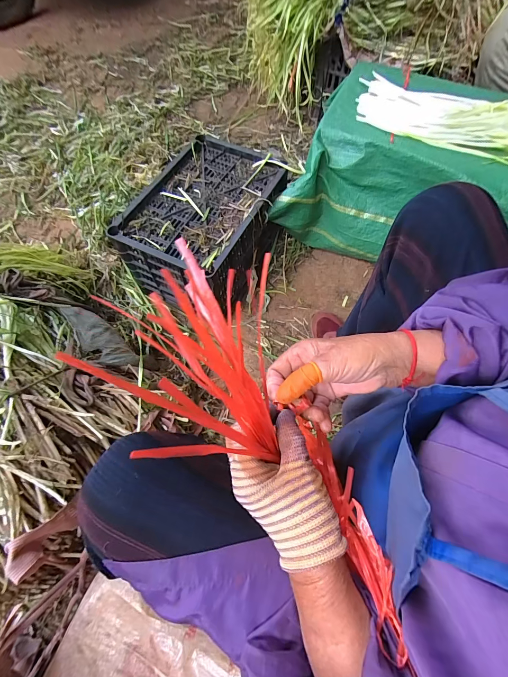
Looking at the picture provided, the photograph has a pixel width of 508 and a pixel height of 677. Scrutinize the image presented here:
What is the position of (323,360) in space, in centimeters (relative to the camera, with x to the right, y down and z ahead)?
(6.6, 2.1, 28.5)

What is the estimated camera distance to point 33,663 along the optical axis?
51.1 centimetres

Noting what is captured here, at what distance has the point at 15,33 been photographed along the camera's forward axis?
1.28 metres

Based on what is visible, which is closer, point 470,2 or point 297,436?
point 297,436

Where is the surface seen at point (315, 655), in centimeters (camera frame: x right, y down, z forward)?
(4.5, 23.2, 21.9)

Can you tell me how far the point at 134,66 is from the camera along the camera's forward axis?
127.8cm

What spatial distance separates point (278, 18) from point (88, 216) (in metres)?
0.80

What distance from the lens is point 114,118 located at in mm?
1112

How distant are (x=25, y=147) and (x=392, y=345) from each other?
1.42 m

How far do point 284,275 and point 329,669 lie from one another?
780mm

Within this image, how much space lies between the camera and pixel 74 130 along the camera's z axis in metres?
1.09

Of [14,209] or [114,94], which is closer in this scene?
[14,209]

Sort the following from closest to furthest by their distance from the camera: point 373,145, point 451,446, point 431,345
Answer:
1. point 451,446
2. point 431,345
3. point 373,145

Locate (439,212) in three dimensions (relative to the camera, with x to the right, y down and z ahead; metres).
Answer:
(0.237, -0.160, 0.382)

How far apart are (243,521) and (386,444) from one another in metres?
0.17

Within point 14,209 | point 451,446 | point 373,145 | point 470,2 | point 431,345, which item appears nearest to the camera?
point 451,446

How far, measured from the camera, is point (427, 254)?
397mm

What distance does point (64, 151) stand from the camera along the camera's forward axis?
104.0cm

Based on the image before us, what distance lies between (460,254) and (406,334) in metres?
0.17

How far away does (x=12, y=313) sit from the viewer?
1.663 ft

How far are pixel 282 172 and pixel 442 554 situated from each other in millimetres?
778

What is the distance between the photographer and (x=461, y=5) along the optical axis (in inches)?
28.92

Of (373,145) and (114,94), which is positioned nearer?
(373,145)
